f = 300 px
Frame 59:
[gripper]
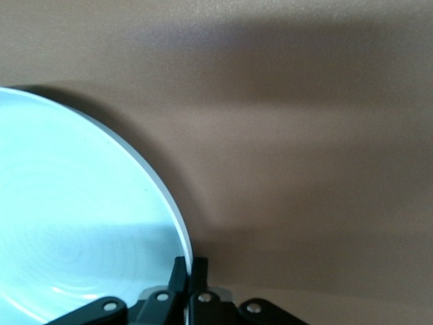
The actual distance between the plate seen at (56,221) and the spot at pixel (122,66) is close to 10.0 cm.
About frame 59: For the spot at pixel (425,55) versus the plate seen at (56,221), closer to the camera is the spot at pixel (425,55).
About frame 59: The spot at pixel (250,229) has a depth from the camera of 14.4 cm.
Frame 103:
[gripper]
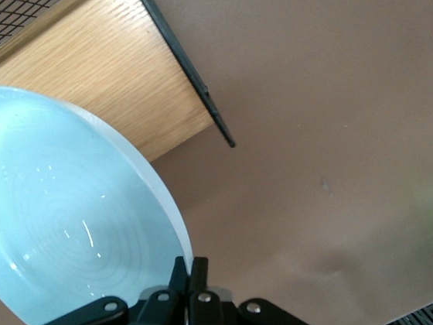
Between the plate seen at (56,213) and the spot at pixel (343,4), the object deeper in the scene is the spot at pixel (343,4).
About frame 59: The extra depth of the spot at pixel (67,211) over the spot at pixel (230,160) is 3.2 cm.
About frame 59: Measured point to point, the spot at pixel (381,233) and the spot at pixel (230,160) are 7.3 cm apart.
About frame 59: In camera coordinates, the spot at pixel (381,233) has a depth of 12.9 cm.
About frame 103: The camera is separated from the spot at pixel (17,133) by 16.0 cm.
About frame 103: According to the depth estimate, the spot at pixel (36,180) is 17.5 cm from the camera.
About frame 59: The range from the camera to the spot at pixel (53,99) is 14.3 cm.
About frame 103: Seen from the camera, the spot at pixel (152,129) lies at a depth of 28.3 cm.
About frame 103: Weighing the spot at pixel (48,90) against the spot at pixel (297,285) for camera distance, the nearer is the spot at pixel (48,90).
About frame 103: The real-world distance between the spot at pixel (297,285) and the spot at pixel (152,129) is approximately 47.6 cm.
